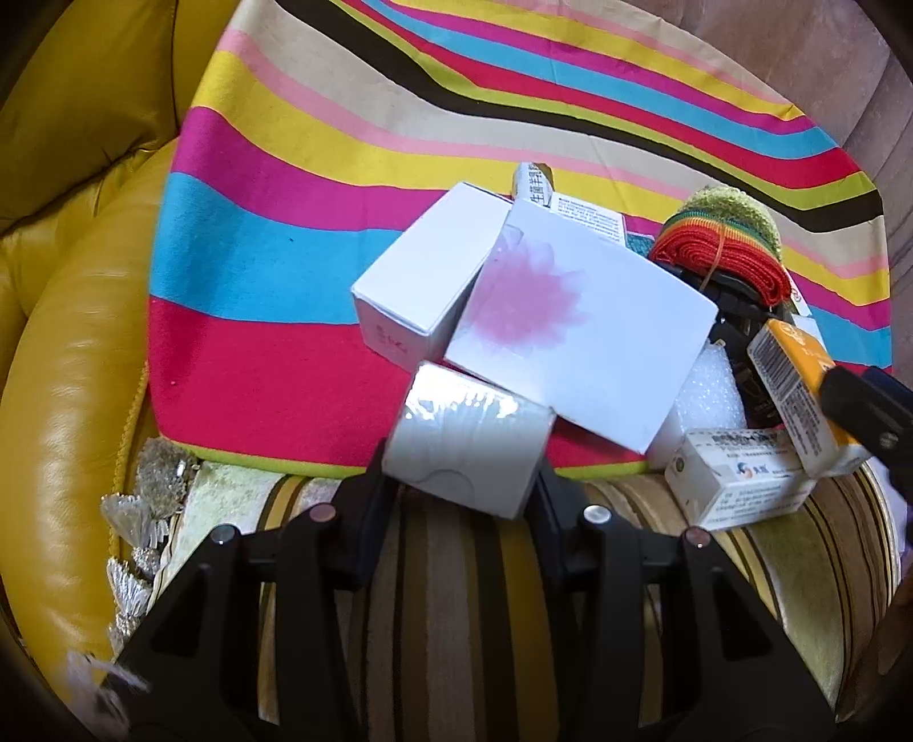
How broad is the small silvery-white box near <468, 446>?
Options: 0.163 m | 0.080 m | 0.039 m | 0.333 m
0.039 m
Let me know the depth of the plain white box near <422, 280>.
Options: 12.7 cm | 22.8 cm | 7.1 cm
12.7 cm
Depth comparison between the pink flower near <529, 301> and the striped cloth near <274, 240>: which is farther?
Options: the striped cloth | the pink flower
the striped cloth
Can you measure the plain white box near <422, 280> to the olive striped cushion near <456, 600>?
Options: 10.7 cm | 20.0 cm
10.7 cm
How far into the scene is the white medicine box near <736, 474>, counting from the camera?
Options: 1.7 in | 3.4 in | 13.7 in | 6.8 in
3.4 in
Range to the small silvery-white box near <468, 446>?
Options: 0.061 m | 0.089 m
0.089 m
